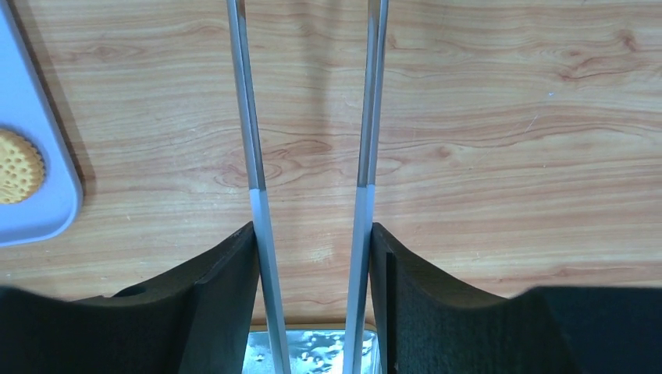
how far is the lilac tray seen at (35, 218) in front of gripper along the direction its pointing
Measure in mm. Something like 45 mm.
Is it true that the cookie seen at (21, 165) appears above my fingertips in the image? Yes.
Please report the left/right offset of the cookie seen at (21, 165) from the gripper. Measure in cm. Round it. 18 cm left to line up with the cookie seen at (21, 165).
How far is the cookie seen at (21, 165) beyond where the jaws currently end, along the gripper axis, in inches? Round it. Around 2 in forward.
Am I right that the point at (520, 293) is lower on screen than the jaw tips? Yes.
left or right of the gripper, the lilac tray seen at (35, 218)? Left for the lilac tray seen at (35, 218).
